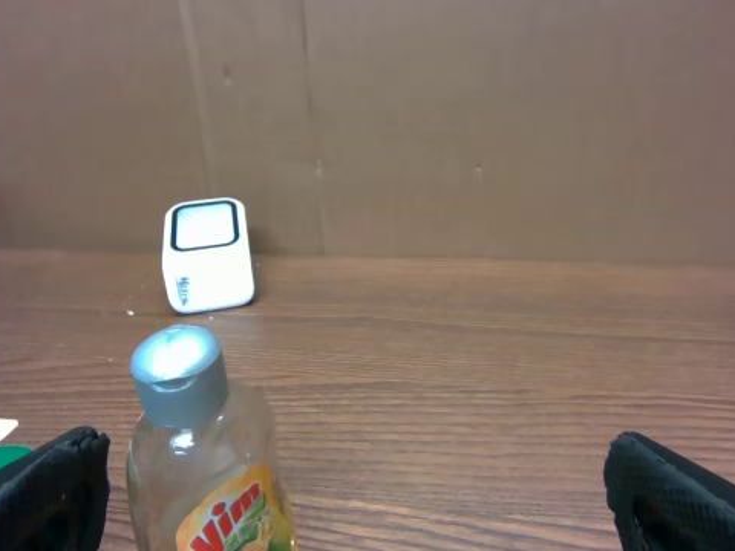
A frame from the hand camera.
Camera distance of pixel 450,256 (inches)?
About 24.7 inches.

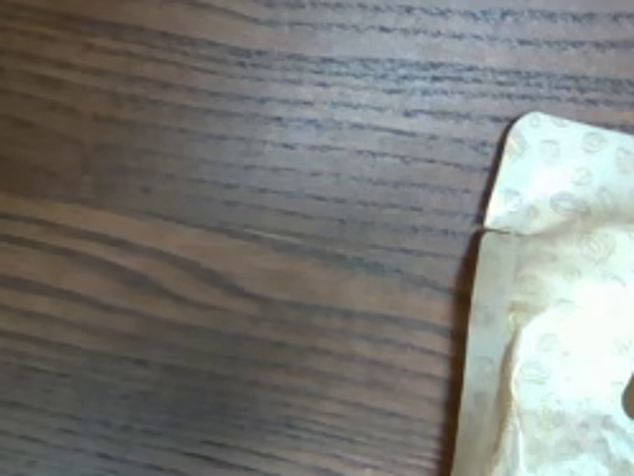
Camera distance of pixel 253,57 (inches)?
About 7.2 inches.

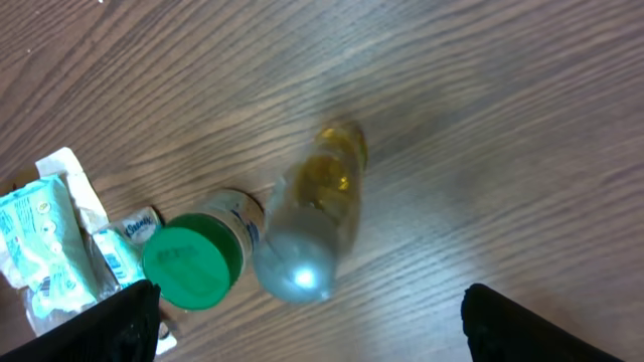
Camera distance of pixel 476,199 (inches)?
About 10.3 inches.

